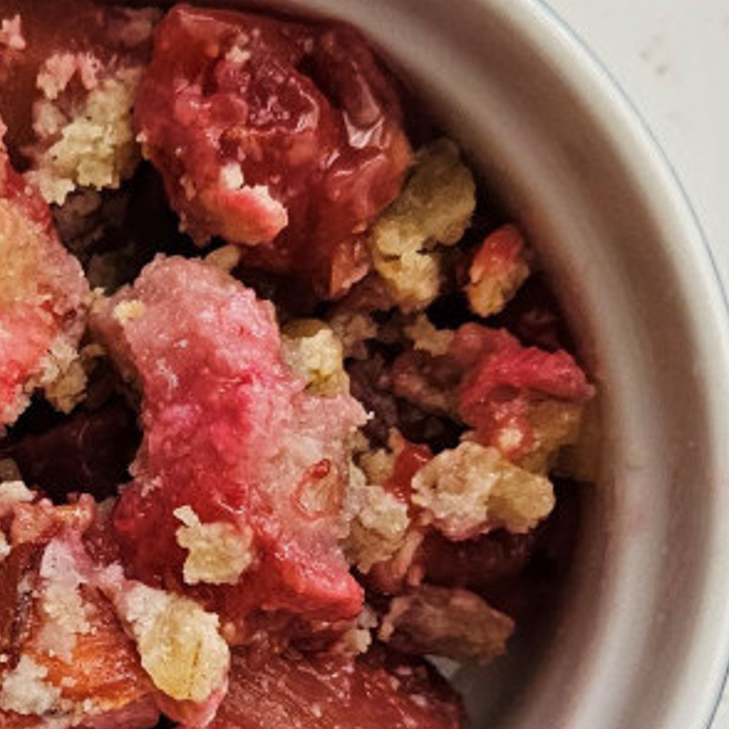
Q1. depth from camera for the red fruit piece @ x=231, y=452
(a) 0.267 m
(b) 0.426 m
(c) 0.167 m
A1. c

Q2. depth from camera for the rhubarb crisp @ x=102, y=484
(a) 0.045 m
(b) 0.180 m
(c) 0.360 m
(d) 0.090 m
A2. b

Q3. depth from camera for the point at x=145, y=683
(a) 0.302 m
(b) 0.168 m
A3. b

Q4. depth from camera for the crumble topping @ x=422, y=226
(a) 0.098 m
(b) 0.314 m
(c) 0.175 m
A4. c

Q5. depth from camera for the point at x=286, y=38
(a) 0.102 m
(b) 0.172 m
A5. b

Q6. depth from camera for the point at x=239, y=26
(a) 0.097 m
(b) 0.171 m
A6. b

